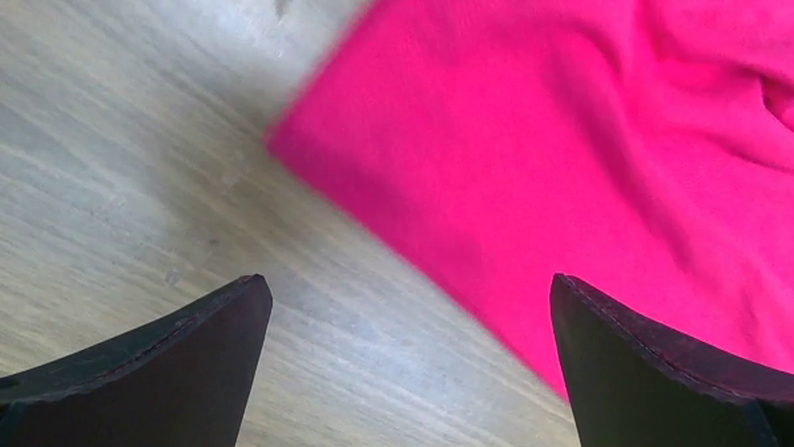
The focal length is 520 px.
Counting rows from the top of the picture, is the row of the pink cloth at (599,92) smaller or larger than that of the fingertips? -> smaller
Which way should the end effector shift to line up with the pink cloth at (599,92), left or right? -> right
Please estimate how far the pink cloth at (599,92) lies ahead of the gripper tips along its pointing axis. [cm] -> roughly 9.4 centimeters
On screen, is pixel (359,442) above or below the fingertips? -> below
